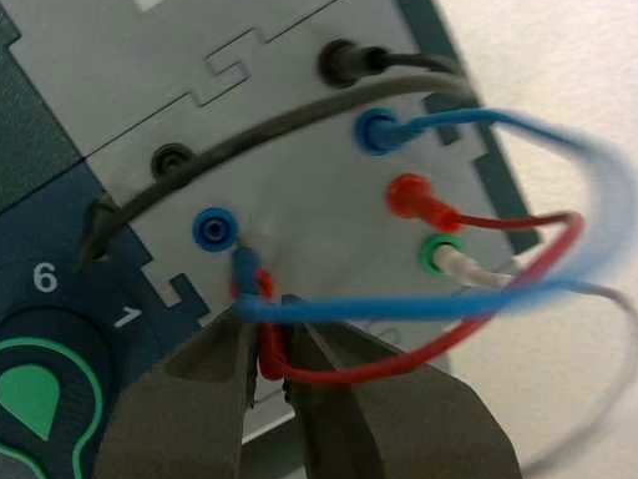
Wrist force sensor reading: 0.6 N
1. Guess how far the green knob near <31, 403> is from the lens. In millimeters, please.
about 147 millimetres
2. the depth at the pale grey socket panel near <299, 191>? In millimeters, please.
about 163 millimetres
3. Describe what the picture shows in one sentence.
A dark gripper is at a grey panel with coloured sockets, with red, blue, black and white cables plugged in or hanging around it.
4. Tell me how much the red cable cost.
Can't tell from the photo.
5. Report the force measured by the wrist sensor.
The wrist force sensor reads 0.6 N.
